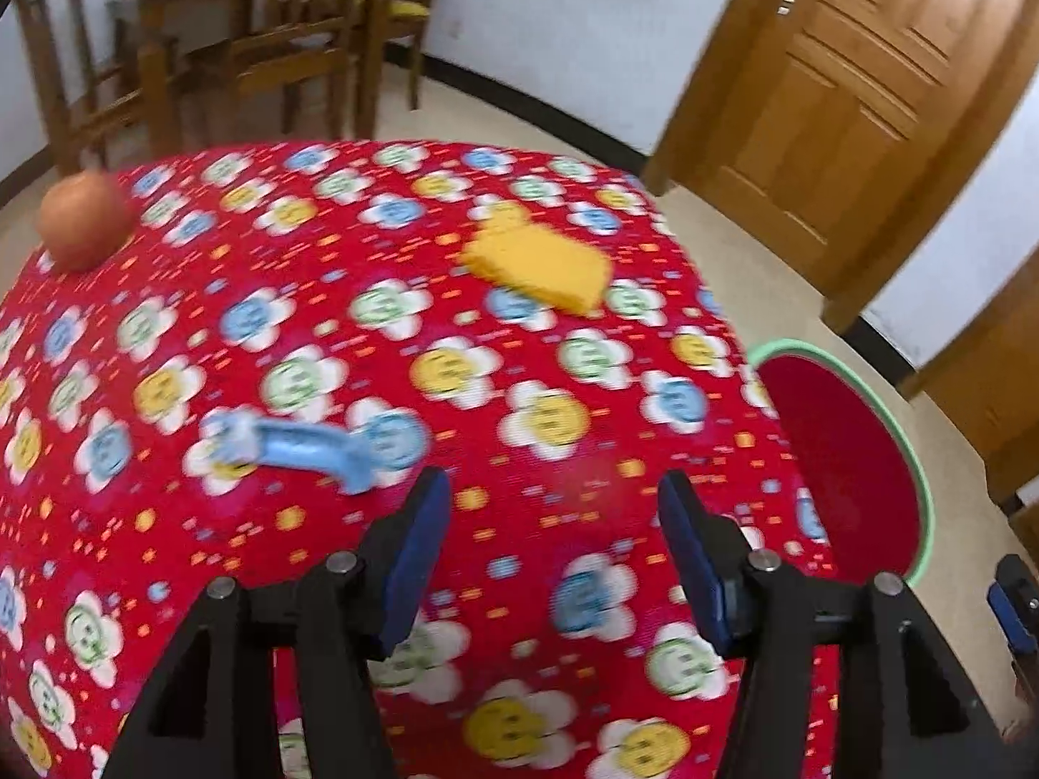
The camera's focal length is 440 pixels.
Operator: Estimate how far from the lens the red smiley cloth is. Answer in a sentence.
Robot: The z-distance from the camera to the red smiley cloth is 0.200 m.
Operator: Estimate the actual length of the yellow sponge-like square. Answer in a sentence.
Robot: Physically, the yellow sponge-like square is about 0.079 m in length.
